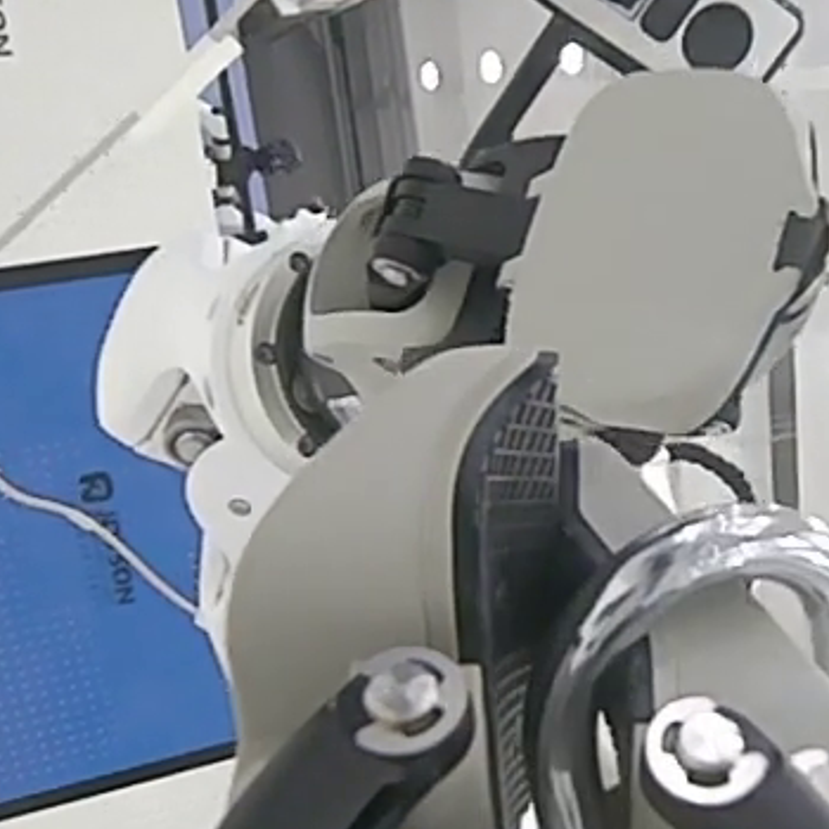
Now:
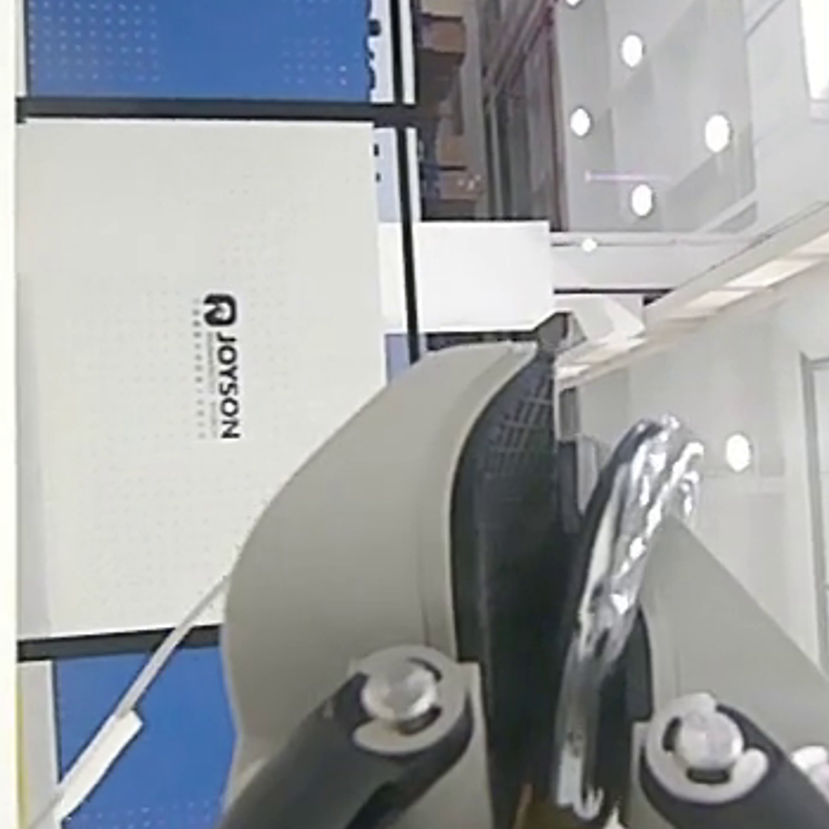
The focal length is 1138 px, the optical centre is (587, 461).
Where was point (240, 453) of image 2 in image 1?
[17, 74]
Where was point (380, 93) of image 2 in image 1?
out of view
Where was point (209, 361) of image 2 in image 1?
out of view
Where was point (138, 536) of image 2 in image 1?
out of view
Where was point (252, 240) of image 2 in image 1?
out of view
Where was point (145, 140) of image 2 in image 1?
out of view
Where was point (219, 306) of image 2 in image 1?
out of view
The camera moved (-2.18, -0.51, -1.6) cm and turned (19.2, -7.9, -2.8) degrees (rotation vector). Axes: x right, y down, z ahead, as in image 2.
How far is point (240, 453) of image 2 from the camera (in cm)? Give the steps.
Same point in image 1: (17, 74)
Lens distortion: too large to triangulate
Depth ≈ 303.3 cm
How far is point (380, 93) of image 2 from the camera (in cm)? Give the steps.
Same point in image 1: out of view, so can't triangulate
Depth ≈ 313.0 cm
